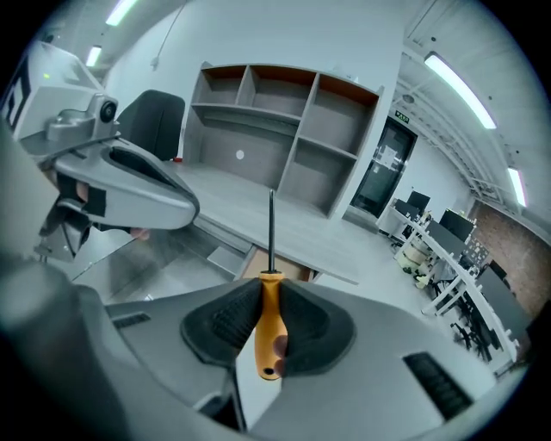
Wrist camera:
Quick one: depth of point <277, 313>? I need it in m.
The camera's distance to point <277, 313> comes out to 0.104 m.
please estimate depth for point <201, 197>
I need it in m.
As far as I can tell, point <201, 197> is 0.389 m from the camera.
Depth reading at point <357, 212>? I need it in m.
As far as I can tell, point <357, 212> is 2.907 m from the camera.
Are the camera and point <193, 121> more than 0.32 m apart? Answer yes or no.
yes
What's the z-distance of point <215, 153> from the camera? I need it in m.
Measured from the camera, point <215, 153> is 0.717 m away.
